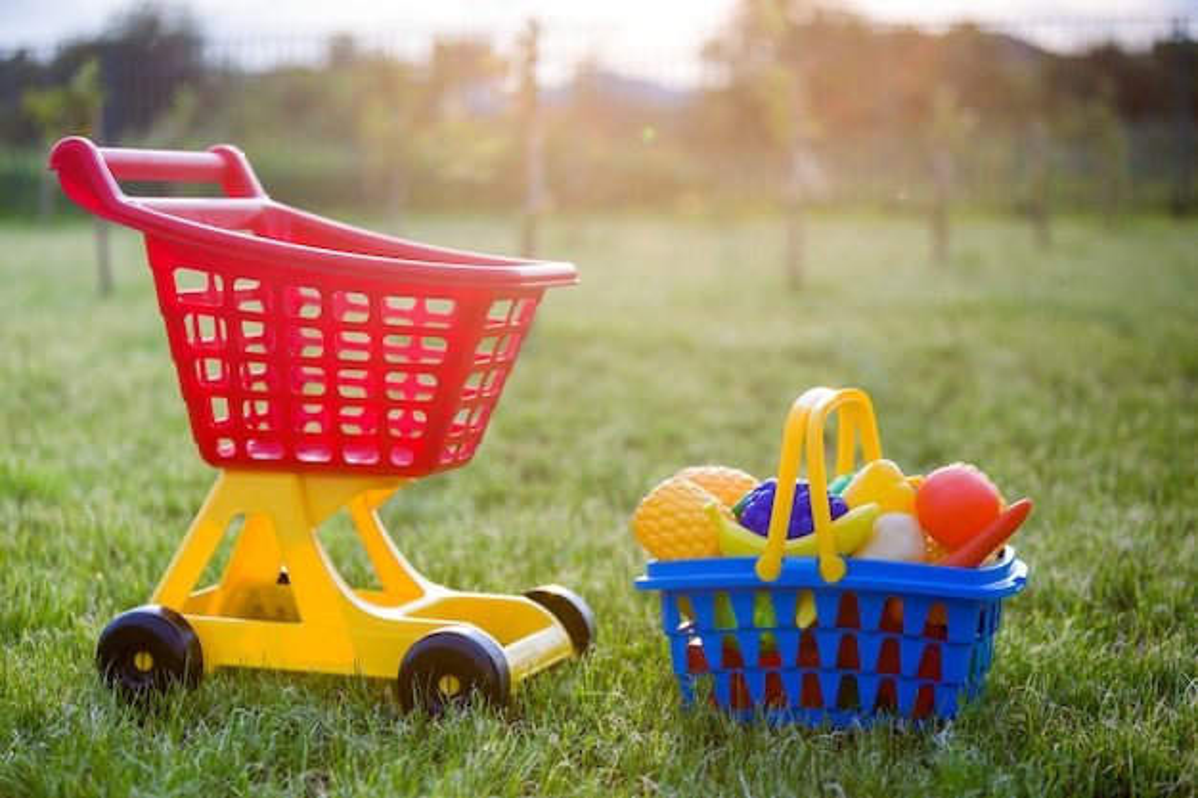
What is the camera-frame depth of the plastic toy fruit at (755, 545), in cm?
246.5
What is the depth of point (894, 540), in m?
2.463
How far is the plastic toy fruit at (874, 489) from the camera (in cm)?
259.8
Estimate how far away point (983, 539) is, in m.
2.381
